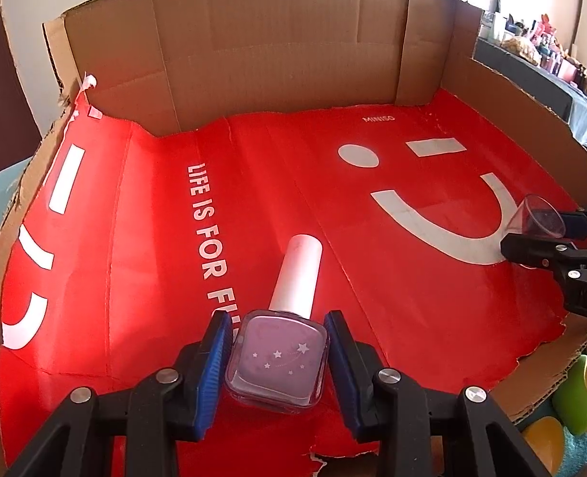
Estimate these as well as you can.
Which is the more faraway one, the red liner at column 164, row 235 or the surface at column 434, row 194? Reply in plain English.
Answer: Of the red liner at column 164, row 235 and the surface at column 434, row 194, the one sitting further away is the surface at column 434, row 194.
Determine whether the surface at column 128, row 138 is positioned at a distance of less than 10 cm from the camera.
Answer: nope
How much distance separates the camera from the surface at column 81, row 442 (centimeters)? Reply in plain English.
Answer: The distance between the lens and the surface at column 81, row 442 is 4.1 cm.
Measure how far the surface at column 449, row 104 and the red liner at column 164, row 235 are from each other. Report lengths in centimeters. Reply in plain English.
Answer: Measured point to point, the surface at column 449, row 104 and the red liner at column 164, row 235 are 30.1 cm apart.
